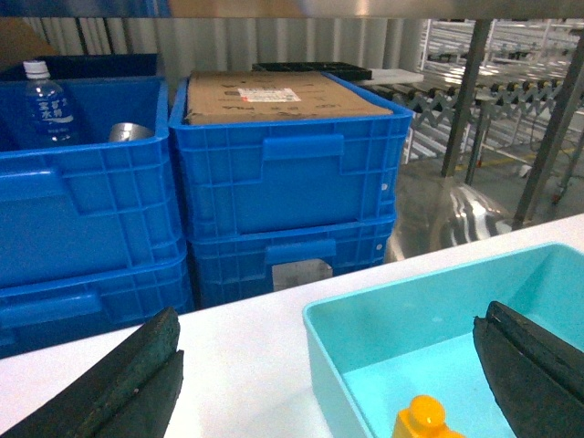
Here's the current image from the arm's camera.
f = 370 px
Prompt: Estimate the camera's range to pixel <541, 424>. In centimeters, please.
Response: approx. 8.0 cm

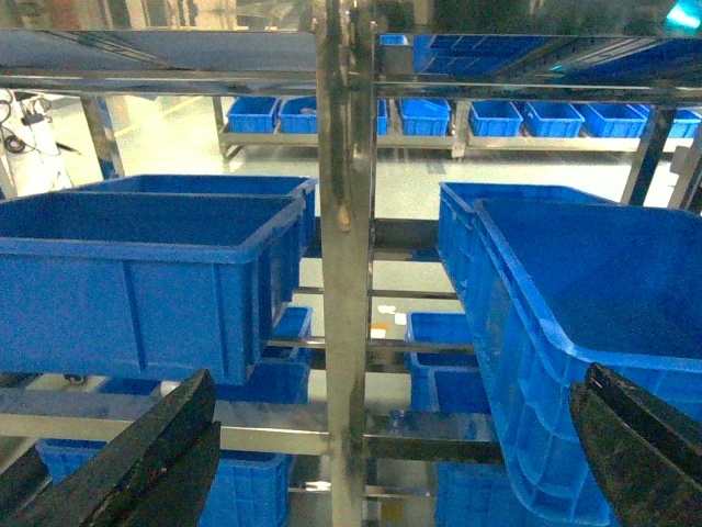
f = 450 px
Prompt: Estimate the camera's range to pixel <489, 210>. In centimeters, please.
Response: approx. 68.6 cm

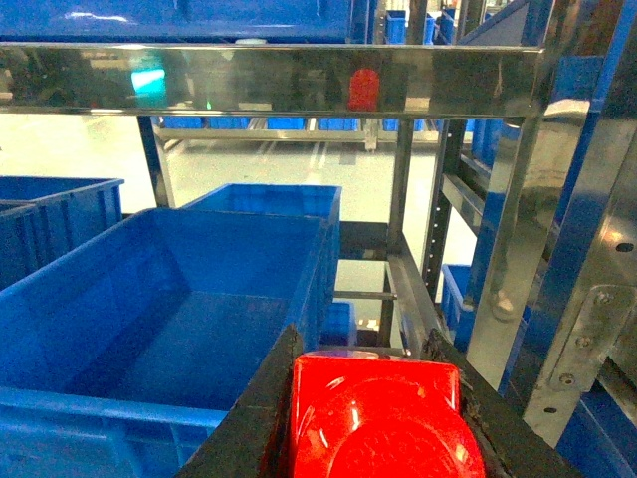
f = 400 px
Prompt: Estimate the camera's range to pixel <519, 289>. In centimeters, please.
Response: approx. 30.5 cm

